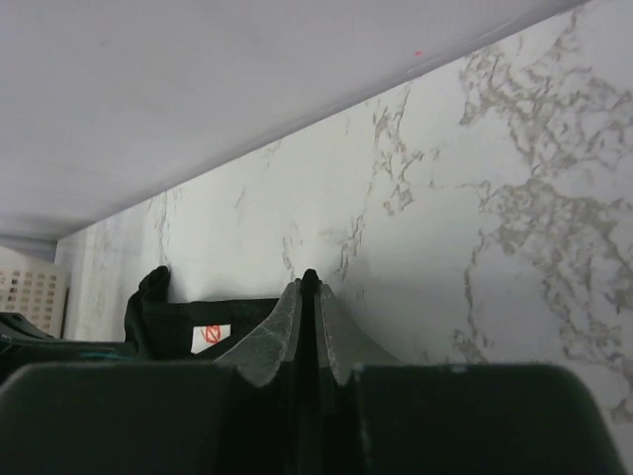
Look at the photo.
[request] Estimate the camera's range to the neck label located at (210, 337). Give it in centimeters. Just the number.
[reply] 21.9
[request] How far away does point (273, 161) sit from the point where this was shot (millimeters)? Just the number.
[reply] 199
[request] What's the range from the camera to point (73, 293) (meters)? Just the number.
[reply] 0.498
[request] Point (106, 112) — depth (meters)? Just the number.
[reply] 0.185
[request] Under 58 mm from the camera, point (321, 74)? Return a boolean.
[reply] False
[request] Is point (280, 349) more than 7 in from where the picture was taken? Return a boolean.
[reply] False
